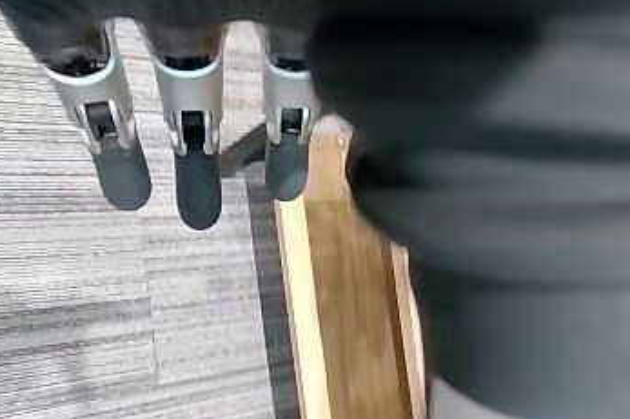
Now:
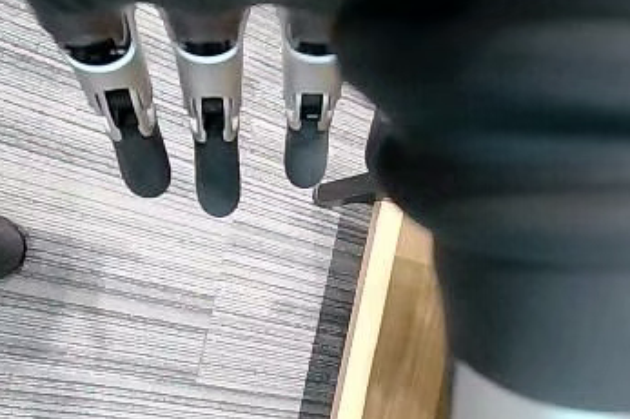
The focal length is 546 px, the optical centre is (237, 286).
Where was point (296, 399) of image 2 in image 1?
[263, 367]
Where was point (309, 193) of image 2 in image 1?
hidden
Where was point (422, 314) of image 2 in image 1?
[347, 245]
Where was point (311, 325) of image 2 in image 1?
[252, 293]
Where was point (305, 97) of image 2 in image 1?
moved
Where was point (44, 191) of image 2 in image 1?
out of view
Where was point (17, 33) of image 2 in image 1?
out of view
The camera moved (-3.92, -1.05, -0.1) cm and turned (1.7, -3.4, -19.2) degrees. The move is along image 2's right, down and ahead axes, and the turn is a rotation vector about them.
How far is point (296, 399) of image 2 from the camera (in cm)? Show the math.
Match in image 1: (263, 367)
Lens distortion: small
Corrected for the turn = (263, 367) rotated by (-1.7, 3.4, 19.2) degrees = (264, 393)
Parallax in x = 264 - 296 = -32 px
Pixels from centre = 264 - 237 = 27 px
Depth = (focal length * move right - pixels from centre * move ahead) / parallax = (546 * (-3.92) - 27 * (-0.1)) / (-32) = (-2140.32 - (-2.7)) / (-32) = -2137.62 / (-32) = 66.8 cm
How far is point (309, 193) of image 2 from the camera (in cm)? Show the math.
Match in image 1: hidden, so can't triangulate
Estimated depth ≈ 65.2 cm
